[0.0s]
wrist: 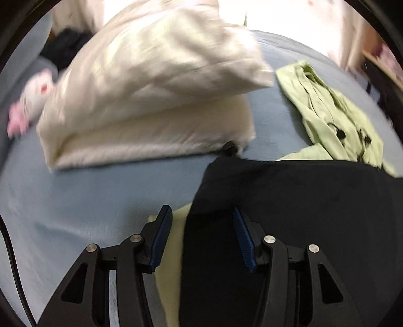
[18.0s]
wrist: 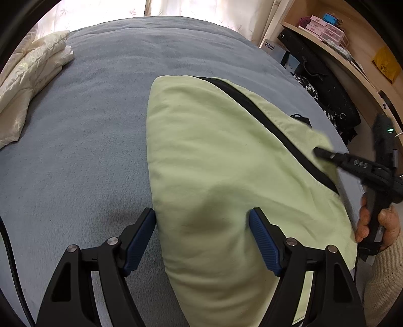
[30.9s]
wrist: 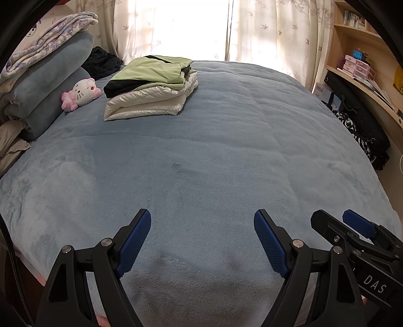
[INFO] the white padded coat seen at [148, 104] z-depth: 42.2 cm.
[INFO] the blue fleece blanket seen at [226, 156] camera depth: 30.7 cm.
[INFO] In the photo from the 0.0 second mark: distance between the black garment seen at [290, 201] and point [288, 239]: 3.3 cm.
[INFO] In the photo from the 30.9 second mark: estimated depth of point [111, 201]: 24.0 cm.
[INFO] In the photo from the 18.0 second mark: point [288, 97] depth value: 32.8 cm.
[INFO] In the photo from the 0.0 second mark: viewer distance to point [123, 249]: 6.5 cm.
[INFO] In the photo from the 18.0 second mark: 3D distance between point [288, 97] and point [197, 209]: 39.4 cm.
